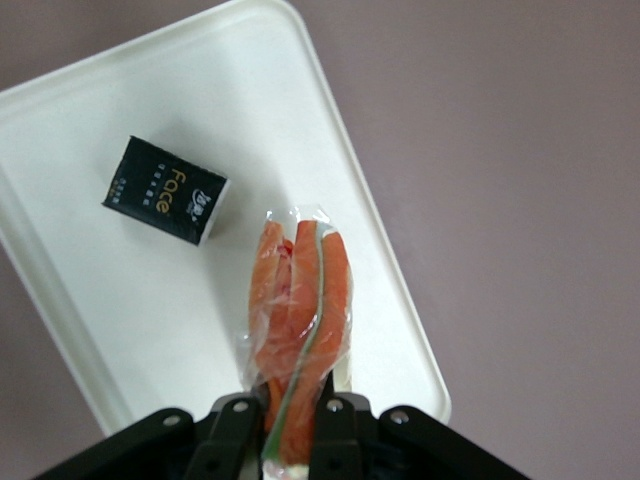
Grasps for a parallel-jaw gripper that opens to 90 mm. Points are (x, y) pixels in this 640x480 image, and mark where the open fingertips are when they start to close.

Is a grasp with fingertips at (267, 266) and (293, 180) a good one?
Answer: No

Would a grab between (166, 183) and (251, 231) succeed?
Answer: No

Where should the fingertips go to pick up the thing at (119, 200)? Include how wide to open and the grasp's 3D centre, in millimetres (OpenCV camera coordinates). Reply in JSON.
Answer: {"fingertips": [[156, 237], [195, 147]], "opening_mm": 75, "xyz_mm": [-113, -36, 292]}

